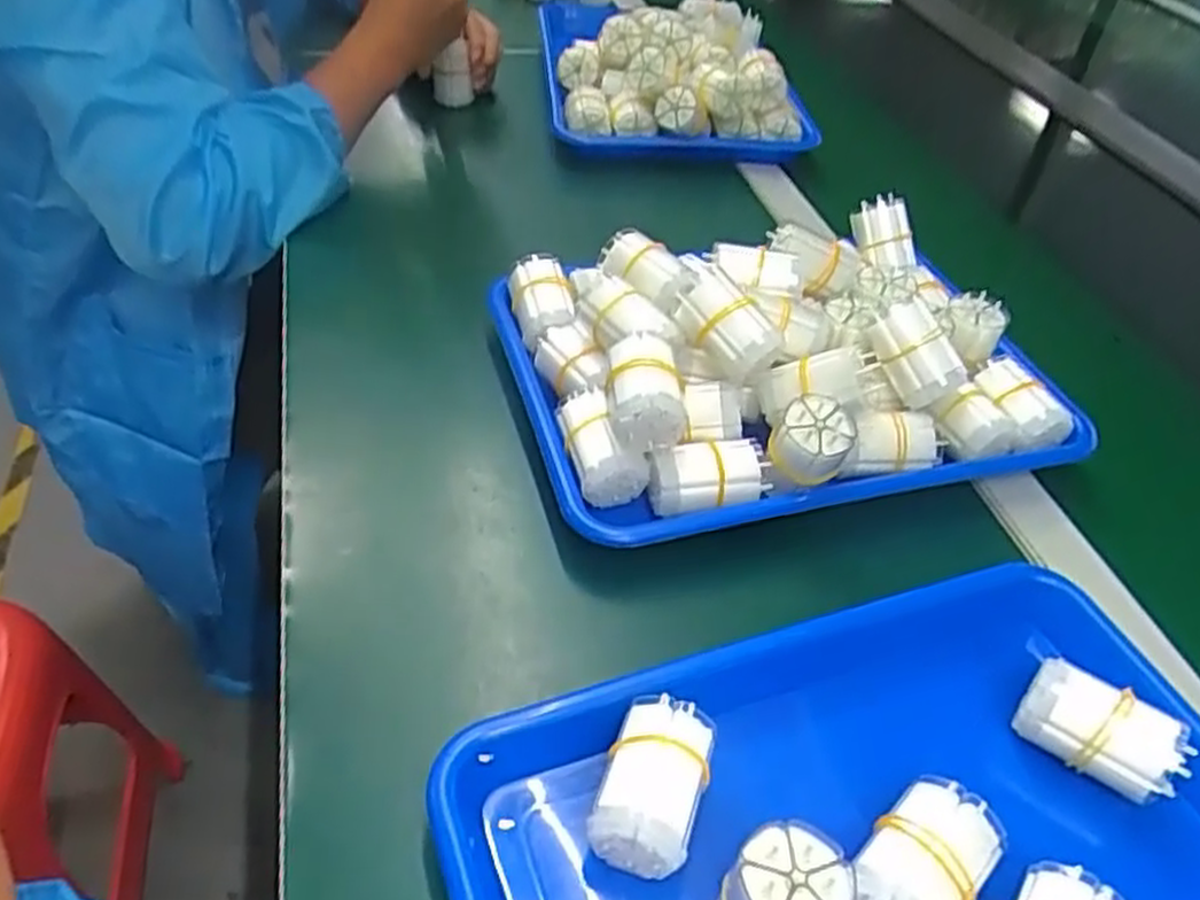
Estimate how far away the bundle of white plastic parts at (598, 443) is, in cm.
48.7
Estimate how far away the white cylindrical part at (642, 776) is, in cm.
35.6
